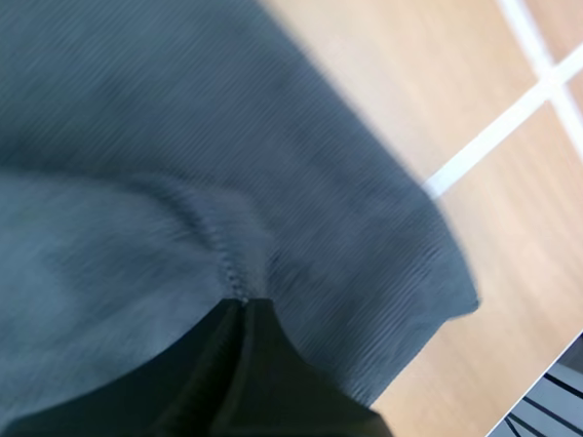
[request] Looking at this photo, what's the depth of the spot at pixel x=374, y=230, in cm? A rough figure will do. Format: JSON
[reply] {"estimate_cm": 20}
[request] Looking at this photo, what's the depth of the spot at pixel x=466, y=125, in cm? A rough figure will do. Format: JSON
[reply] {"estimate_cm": 21}
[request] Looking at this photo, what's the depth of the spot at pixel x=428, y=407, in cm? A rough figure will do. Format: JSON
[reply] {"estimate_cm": 23}
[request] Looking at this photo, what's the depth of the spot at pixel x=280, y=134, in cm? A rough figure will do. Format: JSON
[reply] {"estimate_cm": 19}
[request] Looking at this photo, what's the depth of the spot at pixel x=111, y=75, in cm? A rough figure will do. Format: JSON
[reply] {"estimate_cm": 17}
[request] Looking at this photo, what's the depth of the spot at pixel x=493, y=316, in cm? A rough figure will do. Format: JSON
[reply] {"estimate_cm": 23}
